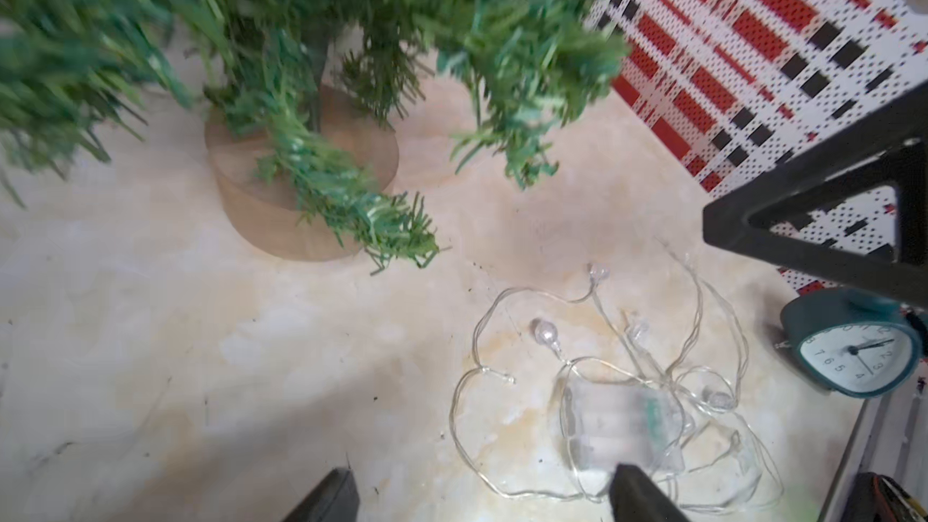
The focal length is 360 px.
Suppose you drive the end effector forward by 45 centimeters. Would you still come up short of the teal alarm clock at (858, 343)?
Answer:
No
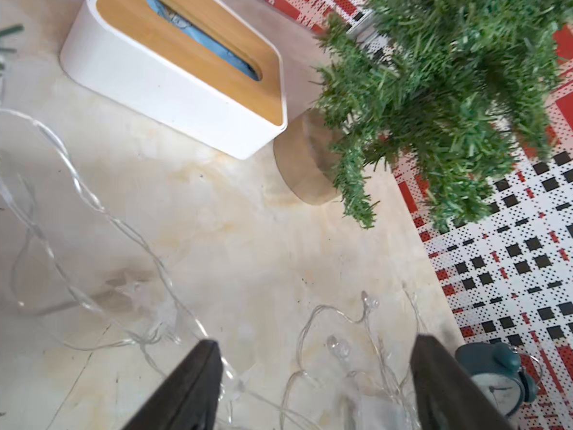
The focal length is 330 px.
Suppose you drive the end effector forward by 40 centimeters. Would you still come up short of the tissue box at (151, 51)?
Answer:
No
